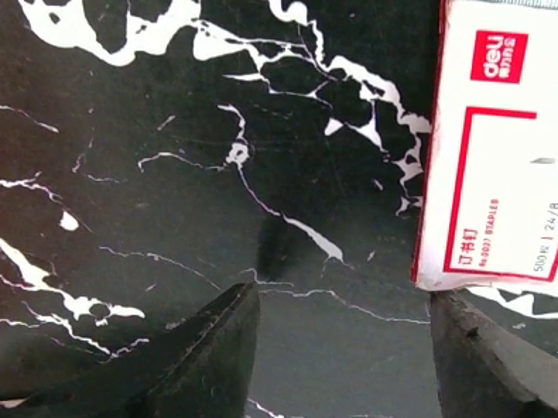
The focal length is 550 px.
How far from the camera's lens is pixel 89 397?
75 millimetres

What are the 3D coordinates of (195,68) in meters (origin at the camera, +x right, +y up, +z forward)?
(-0.019, 0.033, 0.134)

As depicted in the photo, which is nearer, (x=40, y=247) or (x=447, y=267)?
(x=447, y=267)

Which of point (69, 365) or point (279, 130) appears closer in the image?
point (279, 130)

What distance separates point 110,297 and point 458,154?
0.115m

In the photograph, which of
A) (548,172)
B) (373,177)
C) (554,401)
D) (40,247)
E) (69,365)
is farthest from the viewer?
(69,365)

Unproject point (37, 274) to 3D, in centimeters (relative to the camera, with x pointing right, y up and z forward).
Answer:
(-7.4, -2.0, 17.9)

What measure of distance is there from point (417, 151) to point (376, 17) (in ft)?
0.106

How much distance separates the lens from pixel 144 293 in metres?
0.172

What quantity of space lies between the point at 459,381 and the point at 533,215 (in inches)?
1.60

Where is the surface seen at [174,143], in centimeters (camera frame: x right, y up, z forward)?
(-2.6, 1.7, 14.5)

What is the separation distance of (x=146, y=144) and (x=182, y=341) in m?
0.063

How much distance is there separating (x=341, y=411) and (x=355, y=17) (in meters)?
0.122

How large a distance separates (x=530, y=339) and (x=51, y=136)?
0.141 m

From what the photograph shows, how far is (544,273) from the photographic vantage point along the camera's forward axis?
124 mm

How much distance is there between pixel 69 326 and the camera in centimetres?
18.7

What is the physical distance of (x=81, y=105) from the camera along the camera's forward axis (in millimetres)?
147

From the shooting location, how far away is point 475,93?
0.109m

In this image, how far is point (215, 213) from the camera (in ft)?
0.499

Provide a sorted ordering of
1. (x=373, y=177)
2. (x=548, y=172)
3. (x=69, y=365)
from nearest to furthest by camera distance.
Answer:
(x=548, y=172), (x=373, y=177), (x=69, y=365)

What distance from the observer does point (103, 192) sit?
0.518 ft

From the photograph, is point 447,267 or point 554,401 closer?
point 554,401

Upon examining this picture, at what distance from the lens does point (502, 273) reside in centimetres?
12.6
